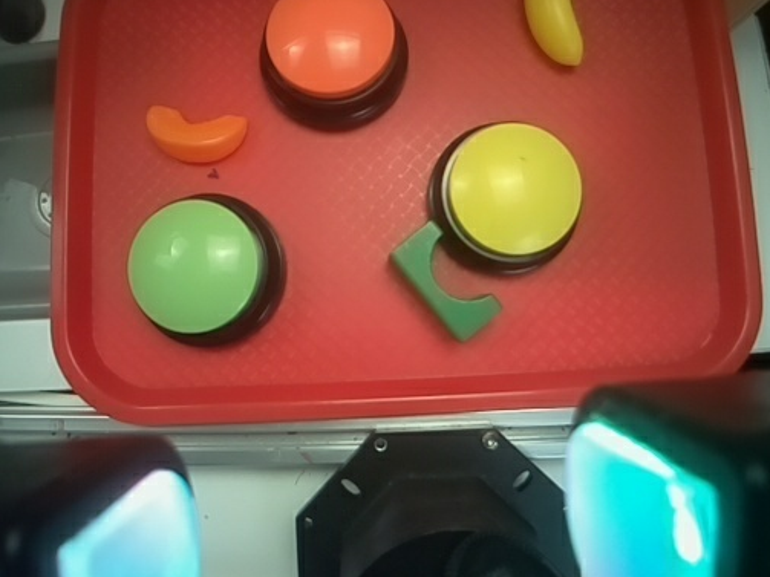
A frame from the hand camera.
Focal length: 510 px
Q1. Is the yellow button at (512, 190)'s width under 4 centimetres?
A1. No

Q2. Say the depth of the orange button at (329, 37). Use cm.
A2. 27.4 centimetres

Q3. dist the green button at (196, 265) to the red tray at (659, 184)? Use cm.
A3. 27.6 centimetres

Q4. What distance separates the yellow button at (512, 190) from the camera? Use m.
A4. 0.267 metres

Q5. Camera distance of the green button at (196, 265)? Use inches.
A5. 10.3 inches

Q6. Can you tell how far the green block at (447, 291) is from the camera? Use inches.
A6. 11.6 inches

